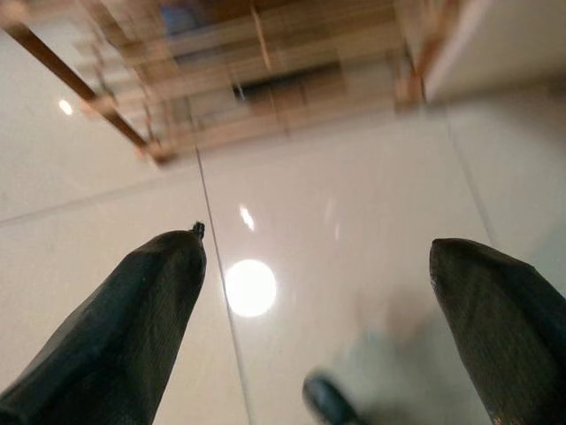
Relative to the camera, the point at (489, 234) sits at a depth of 78.9cm.
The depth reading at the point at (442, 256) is 9.3cm.
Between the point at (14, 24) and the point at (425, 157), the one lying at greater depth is the point at (425, 157).
